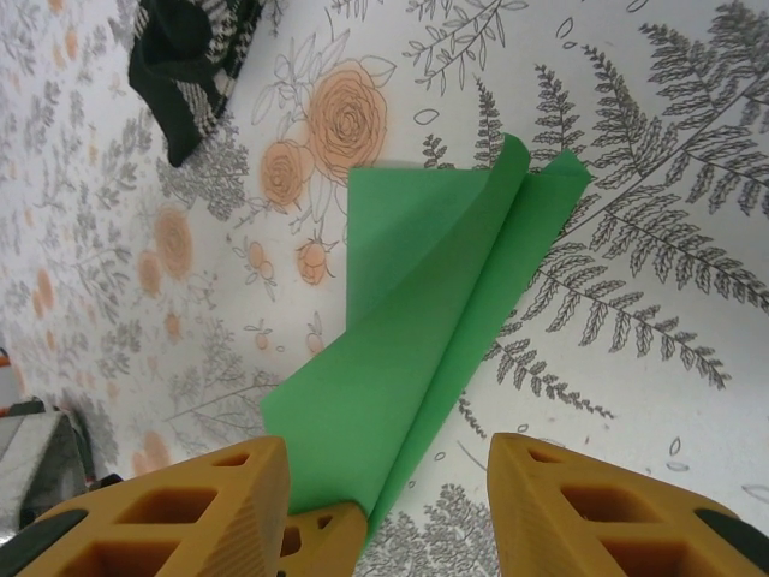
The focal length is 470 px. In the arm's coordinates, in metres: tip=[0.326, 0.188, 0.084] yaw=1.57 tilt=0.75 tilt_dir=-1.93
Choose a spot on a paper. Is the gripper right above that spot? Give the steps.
Paper: pixel (447, 253)
Where the gripper would land: (534, 363)
Offset right in the image: about -0.018 m
Offset up in the image: about 0.035 m
Image right, in the arm's axes = (cos(yaw), sin(yaw)) = (cos(1.57), sin(1.57)) = (0.001, 1.000)
Image up, in the arm's axes = (-sin(yaw), cos(yaw)) = (-1.000, 0.001)
Move = offset right * image right + offset up * image up = -0.018 * (0.001, 1.000) + 0.035 * (-1.000, 0.001) = (-0.035, -0.018) m
Goal = tip + move = (0.326, 0.188) + (-0.035, -0.018) = (0.291, 0.170) m
Length of the move = sqrt((-0.035)^2 + (-0.018)^2) = 0.039 m
Lined up (within 0.02 m)? 0.039 >= 0.02, so no
